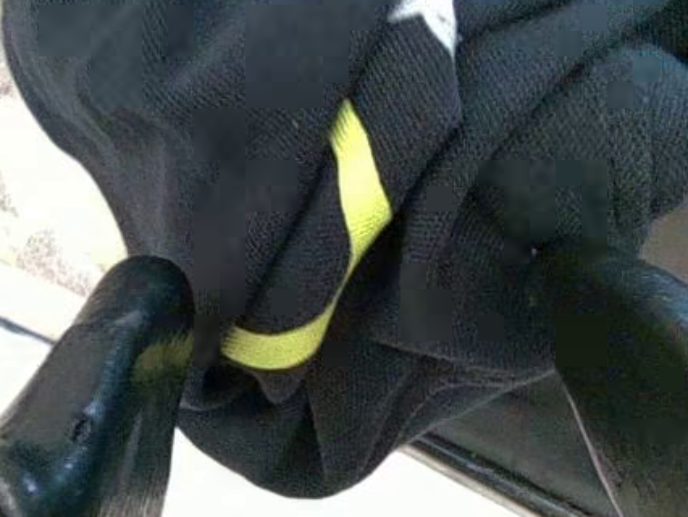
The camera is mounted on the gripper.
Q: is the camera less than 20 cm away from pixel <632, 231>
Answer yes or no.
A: yes
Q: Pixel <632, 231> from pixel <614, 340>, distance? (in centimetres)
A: 2 cm
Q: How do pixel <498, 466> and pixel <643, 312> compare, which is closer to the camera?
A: pixel <643, 312>
